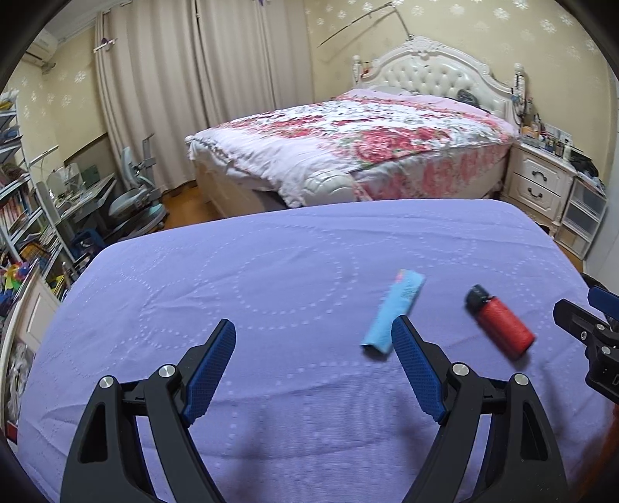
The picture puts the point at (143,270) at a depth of 256mm.
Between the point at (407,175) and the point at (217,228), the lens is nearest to the point at (217,228).
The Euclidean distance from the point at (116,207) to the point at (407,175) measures 2076mm.
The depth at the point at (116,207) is 1426mm.
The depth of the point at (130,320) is 191mm.
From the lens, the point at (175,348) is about 166mm away.
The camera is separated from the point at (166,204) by 2126mm.
